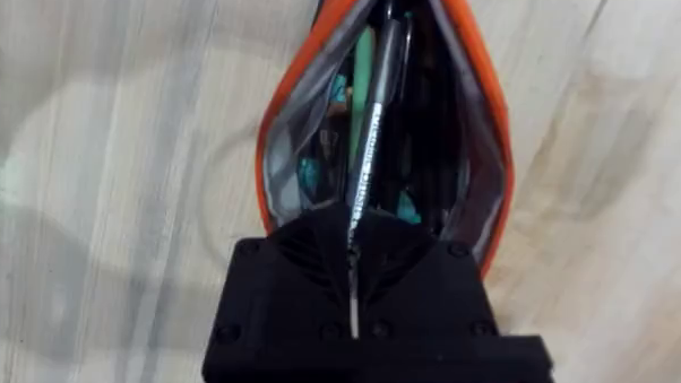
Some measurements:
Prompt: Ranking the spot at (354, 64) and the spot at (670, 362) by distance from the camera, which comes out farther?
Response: spot at (670, 362)

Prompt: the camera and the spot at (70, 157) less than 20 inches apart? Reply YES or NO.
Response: YES

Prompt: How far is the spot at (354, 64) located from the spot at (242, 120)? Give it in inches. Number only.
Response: 4

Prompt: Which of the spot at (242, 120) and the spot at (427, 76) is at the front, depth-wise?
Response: spot at (427, 76)

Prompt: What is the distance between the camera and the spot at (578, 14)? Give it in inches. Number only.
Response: 10

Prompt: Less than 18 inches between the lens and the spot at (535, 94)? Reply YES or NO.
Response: YES

